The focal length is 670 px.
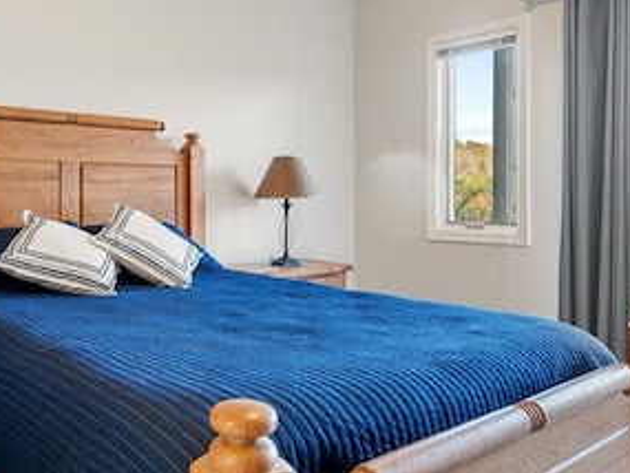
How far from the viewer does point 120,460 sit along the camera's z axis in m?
1.10

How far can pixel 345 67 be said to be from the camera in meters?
4.45

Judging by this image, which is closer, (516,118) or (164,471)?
(164,471)

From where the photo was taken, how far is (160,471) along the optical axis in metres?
1.03

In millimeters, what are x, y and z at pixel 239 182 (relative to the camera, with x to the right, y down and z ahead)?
(-448, -314, 3815)

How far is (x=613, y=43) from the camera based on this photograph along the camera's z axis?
10.6 feet

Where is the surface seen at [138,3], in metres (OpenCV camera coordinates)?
(-0.91, -1.20, 3.24)

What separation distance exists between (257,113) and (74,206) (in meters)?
1.38

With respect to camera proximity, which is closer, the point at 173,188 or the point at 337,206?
the point at 173,188

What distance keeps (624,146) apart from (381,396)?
238cm

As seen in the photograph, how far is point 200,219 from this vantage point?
3417 mm

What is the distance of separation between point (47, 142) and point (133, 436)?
204 cm

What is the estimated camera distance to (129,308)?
6.74ft

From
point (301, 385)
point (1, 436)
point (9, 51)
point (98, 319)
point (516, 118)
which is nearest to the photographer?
point (301, 385)

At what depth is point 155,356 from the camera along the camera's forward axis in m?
1.42

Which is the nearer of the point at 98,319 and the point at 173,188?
the point at 98,319

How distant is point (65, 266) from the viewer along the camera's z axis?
7.52 feet

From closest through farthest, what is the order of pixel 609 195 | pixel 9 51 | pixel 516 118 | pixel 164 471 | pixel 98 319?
1. pixel 164 471
2. pixel 98 319
3. pixel 9 51
4. pixel 609 195
5. pixel 516 118

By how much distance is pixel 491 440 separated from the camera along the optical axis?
130 cm

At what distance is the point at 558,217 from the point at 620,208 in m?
0.45

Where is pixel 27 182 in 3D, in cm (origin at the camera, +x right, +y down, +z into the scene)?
(-125, -23, 272)

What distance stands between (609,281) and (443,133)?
1.29 m

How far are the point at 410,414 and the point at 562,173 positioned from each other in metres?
2.56
